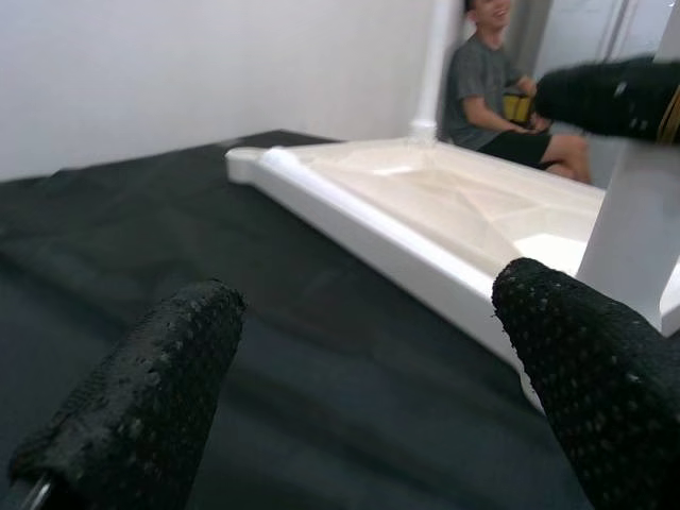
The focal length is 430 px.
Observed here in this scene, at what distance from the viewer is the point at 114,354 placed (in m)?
0.067

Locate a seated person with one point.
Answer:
(499, 81)

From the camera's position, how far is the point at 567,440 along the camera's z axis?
7.4cm

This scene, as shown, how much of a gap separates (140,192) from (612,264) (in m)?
0.484

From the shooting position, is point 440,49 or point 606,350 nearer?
point 606,350

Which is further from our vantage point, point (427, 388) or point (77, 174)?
point (77, 174)

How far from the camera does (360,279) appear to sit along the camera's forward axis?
36.5 cm

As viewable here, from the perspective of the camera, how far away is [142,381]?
0.201 feet

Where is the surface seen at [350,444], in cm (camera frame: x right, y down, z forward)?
(0.3, 9.3, 20.8)

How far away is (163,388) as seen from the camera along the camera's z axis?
6.3 cm

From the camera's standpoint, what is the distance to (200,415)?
2.89 inches

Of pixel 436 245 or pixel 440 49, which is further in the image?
pixel 440 49

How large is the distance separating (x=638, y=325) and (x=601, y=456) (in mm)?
21

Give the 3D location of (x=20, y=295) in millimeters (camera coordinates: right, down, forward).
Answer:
(-217, 30, 291)

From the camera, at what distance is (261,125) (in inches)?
35.20

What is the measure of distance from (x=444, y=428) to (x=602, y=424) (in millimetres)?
168

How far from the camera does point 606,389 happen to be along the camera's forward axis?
2.57 inches

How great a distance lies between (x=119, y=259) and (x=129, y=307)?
75mm
